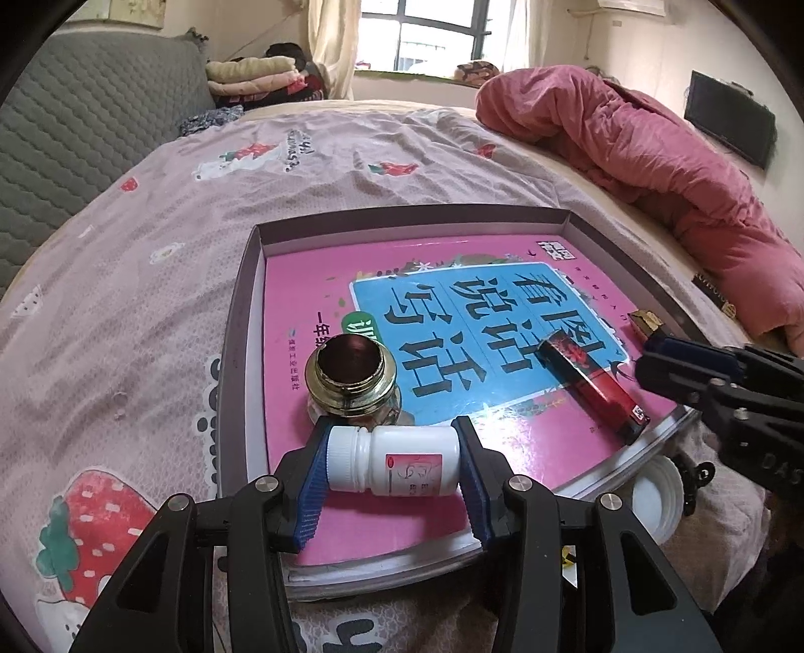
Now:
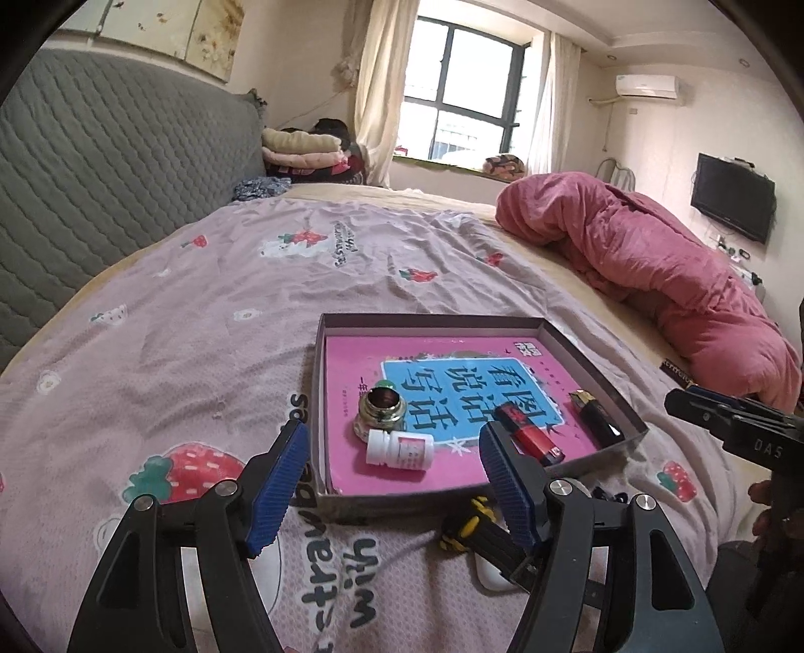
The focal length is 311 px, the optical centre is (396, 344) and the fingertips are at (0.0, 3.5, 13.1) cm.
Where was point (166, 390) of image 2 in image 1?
[62, 390]
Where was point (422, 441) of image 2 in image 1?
[433, 461]
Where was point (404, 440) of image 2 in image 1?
[398, 460]
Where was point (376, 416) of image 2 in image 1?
[338, 398]
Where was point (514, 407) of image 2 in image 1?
[566, 339]
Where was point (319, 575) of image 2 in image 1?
out of view
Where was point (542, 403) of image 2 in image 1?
[596, 328]
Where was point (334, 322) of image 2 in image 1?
[277, 235]
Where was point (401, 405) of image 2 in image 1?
[385, 367]
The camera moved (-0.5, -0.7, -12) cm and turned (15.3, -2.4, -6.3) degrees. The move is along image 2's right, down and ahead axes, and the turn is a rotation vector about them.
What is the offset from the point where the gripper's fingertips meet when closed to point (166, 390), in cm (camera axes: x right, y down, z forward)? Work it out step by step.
Match in image 1: (62, 390)
Lens distortion: too large to triangulate
Depth by eye ~ 23.0 cm
Right of the camera ~ -21.5 cm
Down from the camera ~ 4.3 cm
Offset = (right, down, depth) - fingertips = (-21.5, 4.3, 23.0) - (0.0, 3.5, 13.1) = (-21.5, 0.8, 9.9) cm
If I closed now, would that point be between the fingertips? no
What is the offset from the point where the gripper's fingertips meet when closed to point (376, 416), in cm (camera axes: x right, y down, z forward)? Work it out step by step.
Match in image 1: (338, 398)
Lens distortion: small
Without the rotation = (338, 398) rotated by (-15.3, 2.4, 6.3) degrees = (336, 482)
Shift in y = 482 - 416 = 66 px
Pixels from centre = 482 - 344 = 138 px
Depth = (focal length * move down - pixels from centre * move ahead) / shift = (311 * (-0.7) - 138 * (-12)) / 66 = (-217.7 - (-1656)) / 66 = 1438.3 / 66 = 21.8 cm
Right of the camera ~ -1.5 cm
Down from the camera ~ 5.2 cm
Offset = (right, down, depth) - fingertips = (-1.5, 5.2, 21.8) - (0.0, 3.5, 13.1) = (-1.5, 1.7, 8.7) cm
If I closed now, would that point be between the fingertips? no
